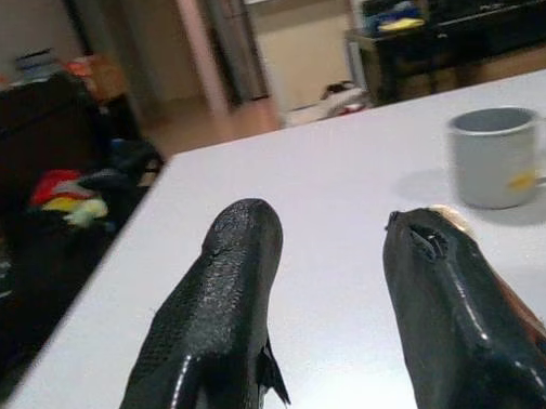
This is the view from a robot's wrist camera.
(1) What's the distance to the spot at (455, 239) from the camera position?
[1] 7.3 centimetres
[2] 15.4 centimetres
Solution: [1]
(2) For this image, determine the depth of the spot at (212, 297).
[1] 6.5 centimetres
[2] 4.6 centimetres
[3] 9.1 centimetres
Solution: [1]
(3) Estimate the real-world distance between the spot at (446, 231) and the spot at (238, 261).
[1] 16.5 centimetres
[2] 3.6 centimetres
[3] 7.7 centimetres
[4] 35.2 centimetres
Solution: [2]
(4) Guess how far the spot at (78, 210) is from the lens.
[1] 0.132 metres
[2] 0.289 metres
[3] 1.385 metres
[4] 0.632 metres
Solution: [3]
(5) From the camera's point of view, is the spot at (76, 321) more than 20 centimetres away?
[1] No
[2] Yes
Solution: [2]
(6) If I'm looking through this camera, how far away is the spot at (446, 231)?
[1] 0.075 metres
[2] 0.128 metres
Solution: [1]
